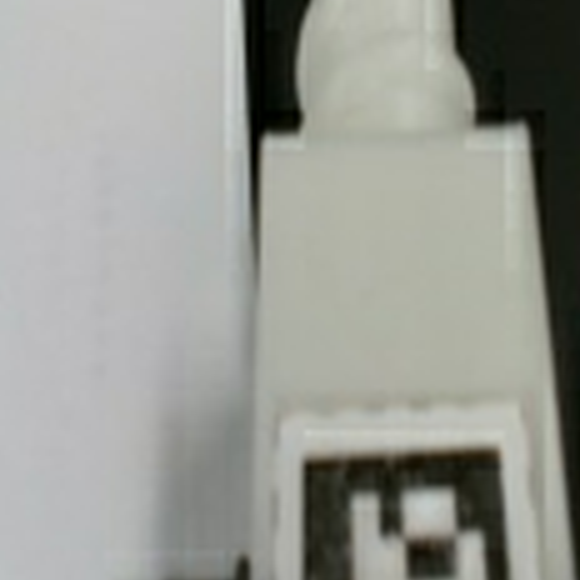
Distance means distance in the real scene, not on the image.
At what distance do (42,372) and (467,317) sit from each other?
7.0cm

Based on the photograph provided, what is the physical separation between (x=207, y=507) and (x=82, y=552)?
0.055 ft

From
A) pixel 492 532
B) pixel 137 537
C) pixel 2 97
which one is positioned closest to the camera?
pixel 492 532

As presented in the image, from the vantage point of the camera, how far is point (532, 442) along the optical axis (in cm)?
6.8

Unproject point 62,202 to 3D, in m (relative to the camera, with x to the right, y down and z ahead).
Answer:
(-0.036, -0.008, 0.127)

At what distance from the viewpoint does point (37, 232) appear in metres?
0.13

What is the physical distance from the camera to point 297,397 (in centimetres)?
7.3

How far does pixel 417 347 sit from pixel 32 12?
0.09 m

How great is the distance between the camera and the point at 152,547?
0.356 ft

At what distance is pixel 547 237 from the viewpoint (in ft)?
0.38

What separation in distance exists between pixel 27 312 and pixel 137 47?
3.1 centimetres

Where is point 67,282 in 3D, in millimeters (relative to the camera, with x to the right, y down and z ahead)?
(-33, -1, 123)

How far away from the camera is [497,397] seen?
70 mm

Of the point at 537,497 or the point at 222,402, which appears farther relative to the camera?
the point at 222,402

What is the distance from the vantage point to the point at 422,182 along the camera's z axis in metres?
0.08

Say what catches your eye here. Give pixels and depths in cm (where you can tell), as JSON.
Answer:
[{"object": "leg", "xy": [397, 272]}, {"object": "marker board", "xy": [37, 172], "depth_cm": 12.9}]

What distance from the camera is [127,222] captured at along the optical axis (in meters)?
0.12
